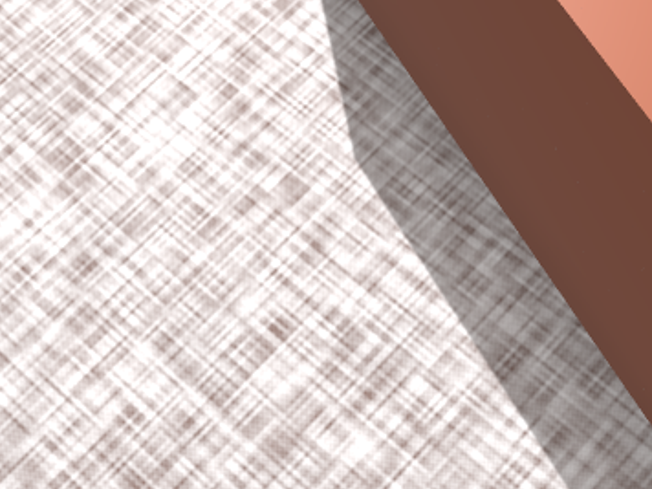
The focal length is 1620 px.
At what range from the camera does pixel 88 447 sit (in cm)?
85.1

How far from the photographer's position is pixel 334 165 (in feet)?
2.96

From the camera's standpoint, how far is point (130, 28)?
96.6 centimetres

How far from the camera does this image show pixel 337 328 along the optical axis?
2.809ft

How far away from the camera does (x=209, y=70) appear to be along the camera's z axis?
94.3 centimetres

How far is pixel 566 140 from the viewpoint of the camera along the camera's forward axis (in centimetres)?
66.5
